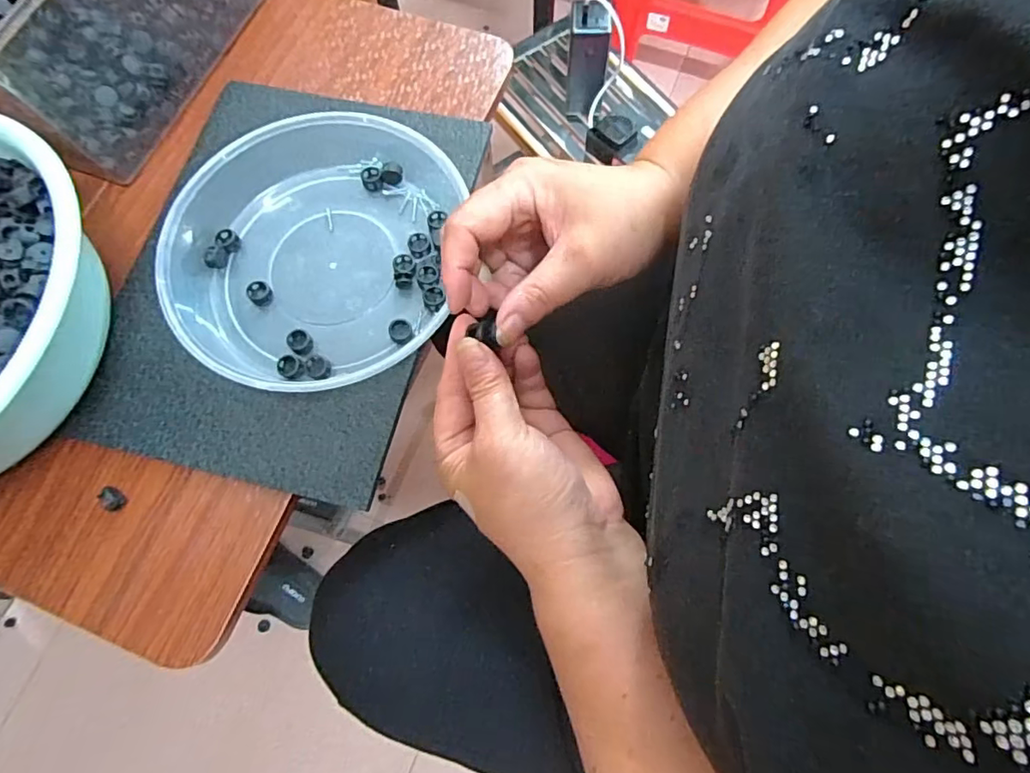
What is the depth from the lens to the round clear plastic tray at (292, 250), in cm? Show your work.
Edge pixels: (154, 252), (438, 250)
Real size across the view ≈ 21.5 cm
Size in the image = √((438 - 154)² + (252 - 250)²) = 284 px
Focal length ≈ 560 px
Distance = focal length × real size / size in the image = 560 × 21.5 / 284 = 42.4 cm
